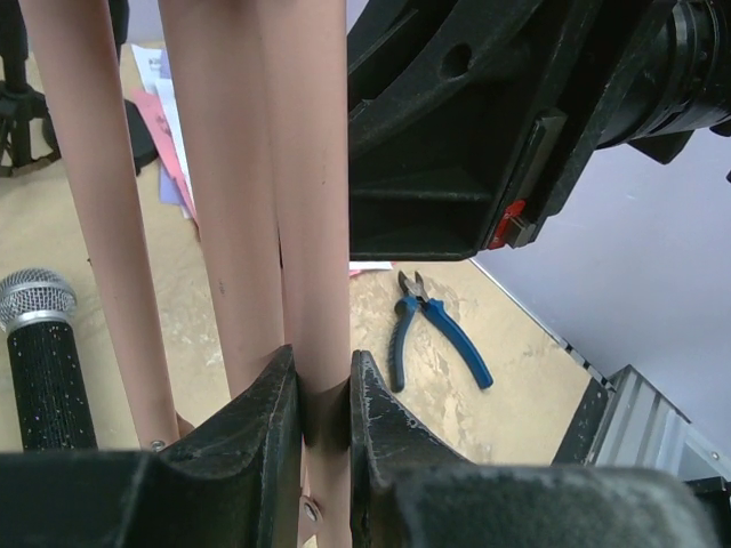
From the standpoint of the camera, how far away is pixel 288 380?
0.361 ft

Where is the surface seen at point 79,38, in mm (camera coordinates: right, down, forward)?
(-56, -46, 94)

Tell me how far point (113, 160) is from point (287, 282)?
0.048 meters

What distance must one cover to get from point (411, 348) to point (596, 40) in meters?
0.404

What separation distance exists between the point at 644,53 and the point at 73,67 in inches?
5.47

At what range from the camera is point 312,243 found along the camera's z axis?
3.83 inches

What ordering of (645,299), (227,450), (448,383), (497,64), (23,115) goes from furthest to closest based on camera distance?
(645,299) > (448,383) > (23,115) > (497,64) > (227,450)

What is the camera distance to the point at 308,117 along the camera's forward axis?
8.5 centimetres

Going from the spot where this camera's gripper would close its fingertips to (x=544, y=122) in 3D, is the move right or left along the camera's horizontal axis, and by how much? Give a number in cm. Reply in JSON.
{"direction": "right", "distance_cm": 6.2}

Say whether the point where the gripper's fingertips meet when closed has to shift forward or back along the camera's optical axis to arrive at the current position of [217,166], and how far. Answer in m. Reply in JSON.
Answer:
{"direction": "back", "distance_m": 0.036}

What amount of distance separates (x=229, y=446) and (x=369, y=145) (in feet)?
0.290

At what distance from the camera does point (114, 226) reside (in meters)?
0.114

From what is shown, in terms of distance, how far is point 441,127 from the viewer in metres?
0.145

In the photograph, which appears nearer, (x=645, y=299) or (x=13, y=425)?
(x=13, y=425)

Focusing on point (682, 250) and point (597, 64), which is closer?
point (597, 64)

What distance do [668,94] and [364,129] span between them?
0.348 feet

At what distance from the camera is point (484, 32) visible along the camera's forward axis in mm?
121

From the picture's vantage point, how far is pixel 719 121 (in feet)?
0.645

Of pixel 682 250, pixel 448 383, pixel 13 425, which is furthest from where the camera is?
pixel 682 250

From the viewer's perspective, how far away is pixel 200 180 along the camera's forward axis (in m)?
0.115

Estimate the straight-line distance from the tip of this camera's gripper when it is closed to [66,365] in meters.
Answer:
0.252

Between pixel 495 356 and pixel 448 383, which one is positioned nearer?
pixel 448 383

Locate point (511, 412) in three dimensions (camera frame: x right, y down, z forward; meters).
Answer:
(0.152, 0.145, 0.517)

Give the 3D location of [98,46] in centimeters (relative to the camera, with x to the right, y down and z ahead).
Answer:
(-5.4, -4.6, 9.7)

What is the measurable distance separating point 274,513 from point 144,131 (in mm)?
519

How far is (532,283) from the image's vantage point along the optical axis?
0.672m

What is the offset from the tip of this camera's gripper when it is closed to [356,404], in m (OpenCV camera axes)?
(0.009, 0.001, -0.051)
